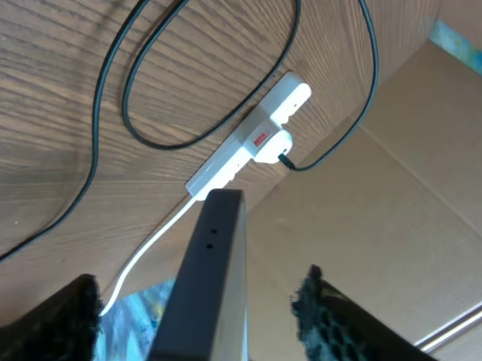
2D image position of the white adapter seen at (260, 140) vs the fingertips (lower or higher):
higher
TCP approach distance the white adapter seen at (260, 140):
30.7 cm
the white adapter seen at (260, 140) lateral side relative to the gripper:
right
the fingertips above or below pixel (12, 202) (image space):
below
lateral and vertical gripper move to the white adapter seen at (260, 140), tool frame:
right 6.4 cm, down 7.2 cm
